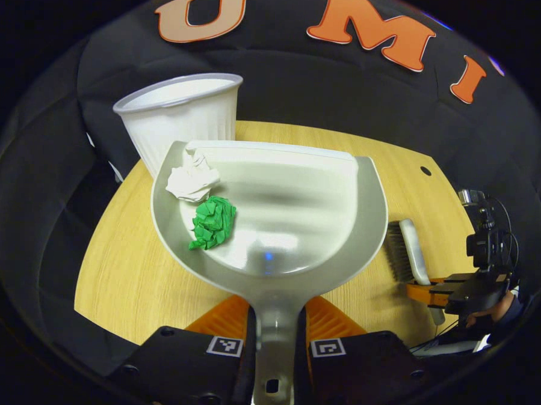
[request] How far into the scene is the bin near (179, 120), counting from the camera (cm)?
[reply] 19.8 cm
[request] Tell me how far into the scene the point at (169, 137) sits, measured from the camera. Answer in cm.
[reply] 21.2 cm
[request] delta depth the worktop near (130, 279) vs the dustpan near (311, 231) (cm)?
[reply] 3.9 cm
